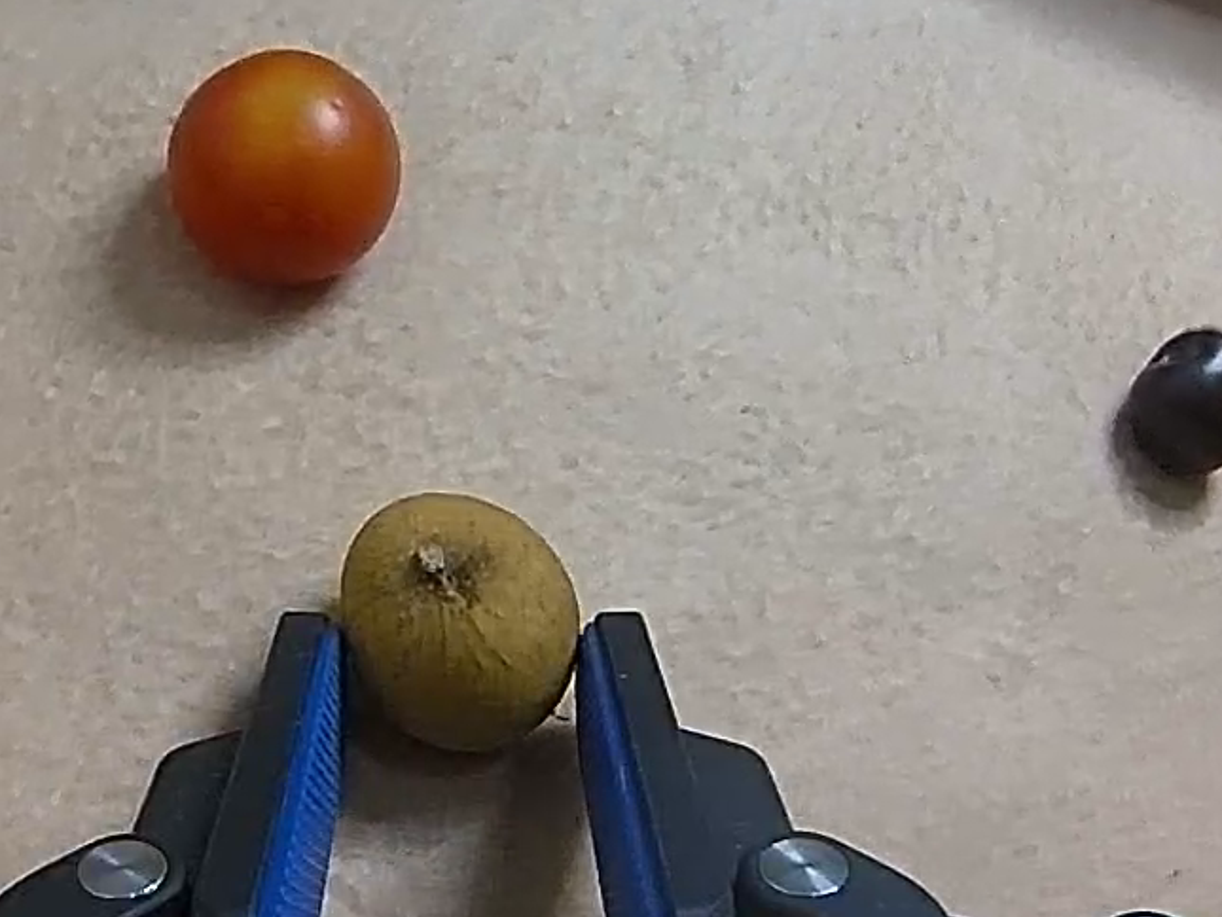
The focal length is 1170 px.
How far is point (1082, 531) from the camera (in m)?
0.16
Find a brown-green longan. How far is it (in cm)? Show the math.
Pixel: (459, 620)
Endpoints: (424, 746), (485, 501)
Size in the image = √((485 − 424)² + (746 − 501)²) = 252 px
Real size ≈ 2.6 cm
Distance from the camera = focal length × real size ÷ size in the image = 1170 × 2.6 ÷ 252 = 12.1 cm
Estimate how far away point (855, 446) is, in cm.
16.0
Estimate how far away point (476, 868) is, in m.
0.12
